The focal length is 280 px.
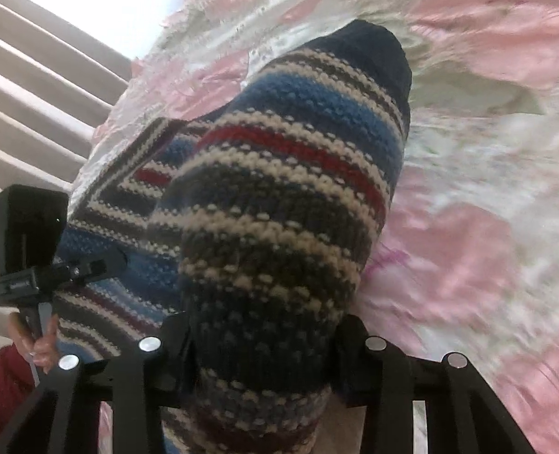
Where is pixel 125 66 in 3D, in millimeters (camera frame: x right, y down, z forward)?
(-707, -745, 1018)

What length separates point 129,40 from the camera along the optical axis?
3.348 feet

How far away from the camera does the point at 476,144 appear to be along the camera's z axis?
0.18 metres

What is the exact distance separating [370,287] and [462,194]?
0.10 meters

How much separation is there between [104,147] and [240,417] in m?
0.74

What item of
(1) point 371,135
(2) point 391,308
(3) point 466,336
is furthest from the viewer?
(2) point 391,308

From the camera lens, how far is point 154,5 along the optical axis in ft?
3.67

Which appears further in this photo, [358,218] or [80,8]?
[80,8]

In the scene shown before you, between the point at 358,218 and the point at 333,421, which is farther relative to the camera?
the point at 333,421

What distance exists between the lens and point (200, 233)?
0.281ft

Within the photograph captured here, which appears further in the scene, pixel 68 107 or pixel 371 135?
pixel 68 107

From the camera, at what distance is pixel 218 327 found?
8.1 centimetres

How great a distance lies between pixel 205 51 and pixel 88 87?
857mm

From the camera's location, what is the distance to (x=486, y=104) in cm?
17.4

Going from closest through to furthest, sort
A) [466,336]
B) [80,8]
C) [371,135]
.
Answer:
[371,135], [466,336], [80,8]

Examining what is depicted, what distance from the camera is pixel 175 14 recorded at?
725 mm

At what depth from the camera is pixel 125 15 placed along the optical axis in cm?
96.6

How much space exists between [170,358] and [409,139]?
0.23 metres

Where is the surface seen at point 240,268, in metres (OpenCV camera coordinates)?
(-0.011, 0.012, 0.081)

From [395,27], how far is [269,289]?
31.6 centimetres

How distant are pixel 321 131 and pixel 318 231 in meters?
0.03

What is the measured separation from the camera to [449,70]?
0.20 meters

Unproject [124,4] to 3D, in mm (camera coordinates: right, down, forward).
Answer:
(-771, -1132, 947)
